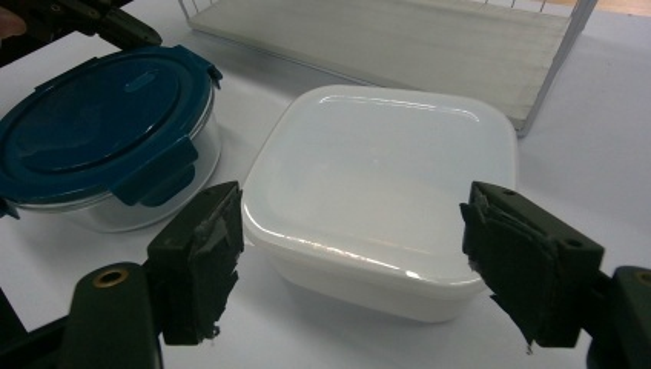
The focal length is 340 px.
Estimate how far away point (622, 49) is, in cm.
28.9
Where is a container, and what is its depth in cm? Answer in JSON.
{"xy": [376, 154], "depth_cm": 16.8}
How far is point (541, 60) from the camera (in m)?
0.27
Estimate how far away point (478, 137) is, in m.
0.17
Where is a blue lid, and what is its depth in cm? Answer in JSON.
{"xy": [99, 131], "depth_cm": 20.3}
